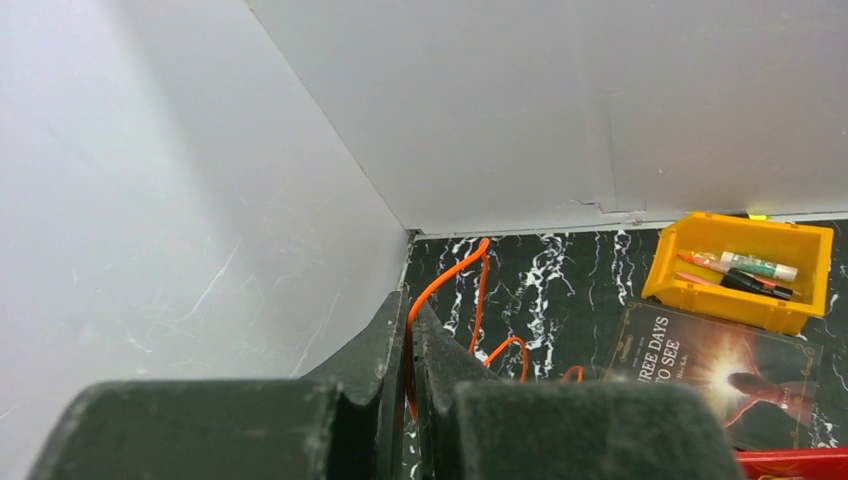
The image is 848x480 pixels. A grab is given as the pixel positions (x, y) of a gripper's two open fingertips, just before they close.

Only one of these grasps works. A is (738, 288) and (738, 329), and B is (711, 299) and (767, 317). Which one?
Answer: A

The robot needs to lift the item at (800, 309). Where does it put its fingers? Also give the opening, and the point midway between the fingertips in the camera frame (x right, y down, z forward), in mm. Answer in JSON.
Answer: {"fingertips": [[639, 265], [691, 271]], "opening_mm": 67, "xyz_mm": [358, 35, 618]}

